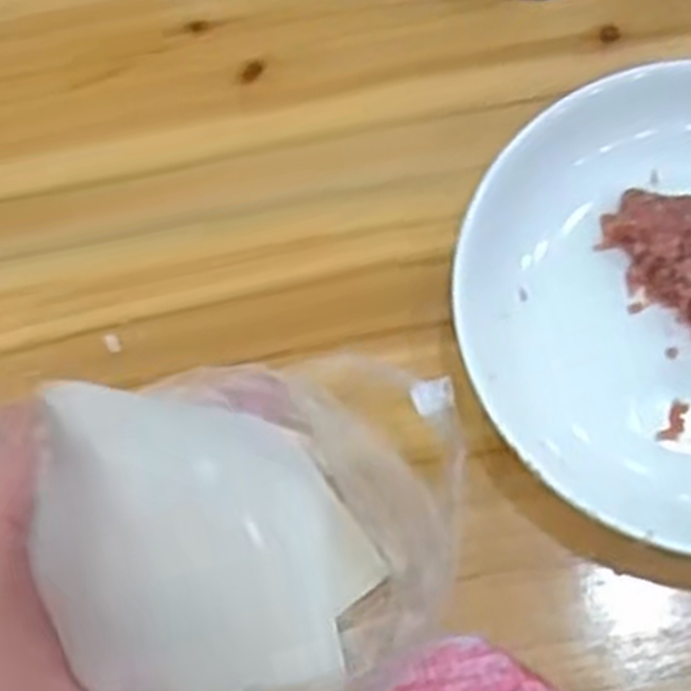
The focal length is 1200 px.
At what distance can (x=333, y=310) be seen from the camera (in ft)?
1.447

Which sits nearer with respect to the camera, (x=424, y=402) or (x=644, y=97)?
(x=424, y=402)

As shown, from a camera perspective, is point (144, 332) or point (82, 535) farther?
point (144, 332)

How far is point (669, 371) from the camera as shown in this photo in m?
0.408

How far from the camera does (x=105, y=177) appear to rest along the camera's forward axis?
1.540 feet

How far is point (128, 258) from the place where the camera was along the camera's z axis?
45.9 cm

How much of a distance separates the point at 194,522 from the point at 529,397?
14.5 centimetres

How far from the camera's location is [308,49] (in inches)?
18.78

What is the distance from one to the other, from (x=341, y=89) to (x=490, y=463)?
16.2 cm

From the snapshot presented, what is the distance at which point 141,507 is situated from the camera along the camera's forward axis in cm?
29.2

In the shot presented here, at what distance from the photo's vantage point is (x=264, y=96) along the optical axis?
1.553ft

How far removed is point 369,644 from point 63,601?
11.6 cm

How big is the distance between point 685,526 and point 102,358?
0.211 m

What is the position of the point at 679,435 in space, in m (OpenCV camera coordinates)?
(0.112, 0.030, 0.398)

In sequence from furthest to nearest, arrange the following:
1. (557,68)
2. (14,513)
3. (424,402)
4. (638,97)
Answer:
1. (557,68)
2. (638,97)
3. (424,402)
4. (14,513)

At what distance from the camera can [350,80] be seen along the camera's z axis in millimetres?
471

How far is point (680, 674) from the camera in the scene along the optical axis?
0.402 m

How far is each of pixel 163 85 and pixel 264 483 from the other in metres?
0.239

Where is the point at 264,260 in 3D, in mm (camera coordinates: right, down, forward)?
(-30, -32, 453)

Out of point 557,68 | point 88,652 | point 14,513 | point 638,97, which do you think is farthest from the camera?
point 557,68

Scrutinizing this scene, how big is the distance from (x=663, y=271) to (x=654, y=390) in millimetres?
42

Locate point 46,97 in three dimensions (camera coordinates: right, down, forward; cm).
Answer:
(-12.0, -9.9, 48.0)

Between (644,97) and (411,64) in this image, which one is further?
(411,64)
